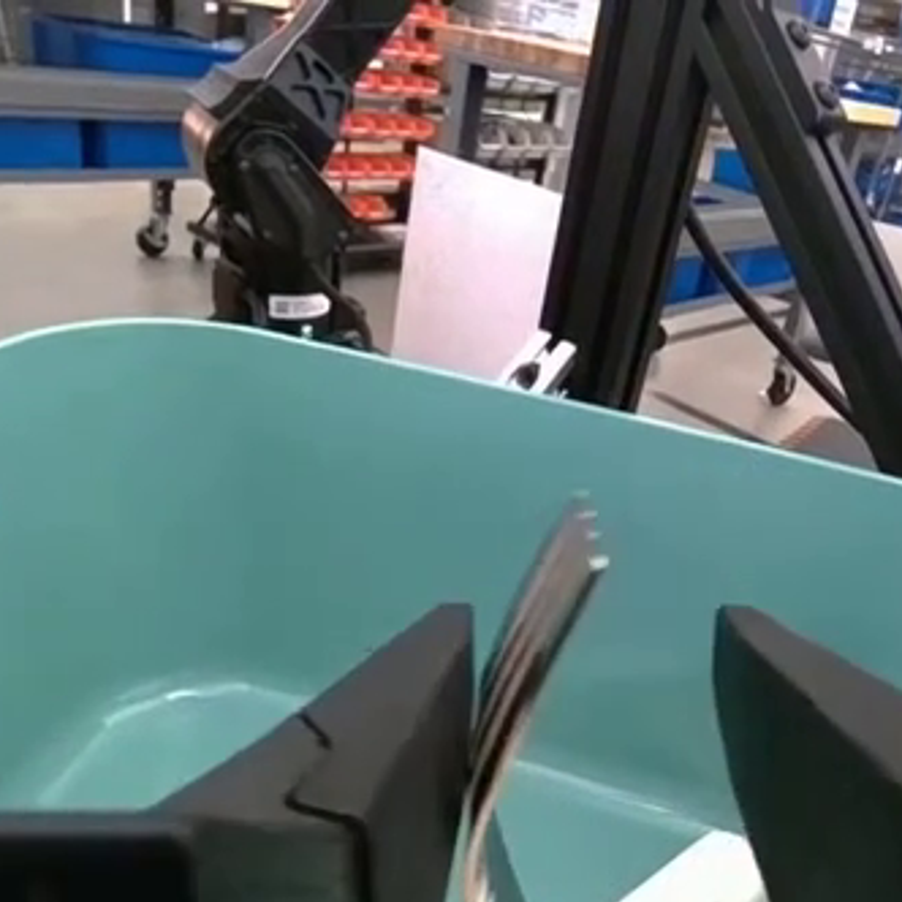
Q: State the distance between the gripper fingertips and the light teal bin near (123, 544). Report lengths in mm.
A: 181 millimetres.
Q: Side offset from my fingertips to the silver fork near (531, 666) in mm?
A: 9 millimetres to the left.
